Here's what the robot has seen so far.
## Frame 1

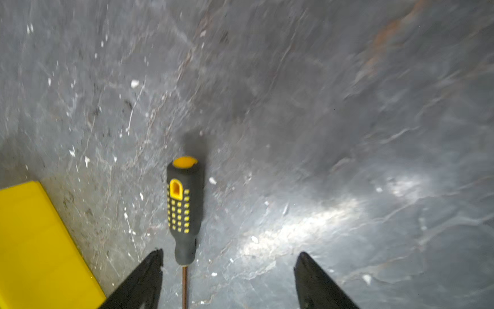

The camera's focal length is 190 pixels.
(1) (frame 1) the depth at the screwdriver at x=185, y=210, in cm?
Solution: approximately 14.2 centimetres
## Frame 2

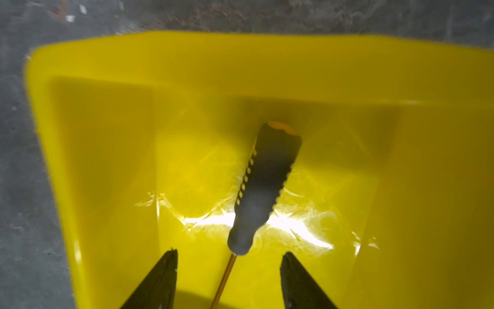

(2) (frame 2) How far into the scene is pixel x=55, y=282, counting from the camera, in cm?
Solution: approximately 22.3 centimetres
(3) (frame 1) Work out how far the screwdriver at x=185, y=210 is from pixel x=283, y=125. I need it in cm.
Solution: approximately 9.3 centimetres
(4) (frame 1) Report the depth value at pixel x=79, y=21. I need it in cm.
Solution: approximately 15.7 centimetres
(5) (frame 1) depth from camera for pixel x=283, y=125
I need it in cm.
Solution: approximately 13.0 centimetres
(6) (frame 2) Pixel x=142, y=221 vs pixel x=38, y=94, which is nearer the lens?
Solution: pixel x=38, y=94
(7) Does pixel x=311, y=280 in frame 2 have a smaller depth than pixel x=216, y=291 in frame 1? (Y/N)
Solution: Y
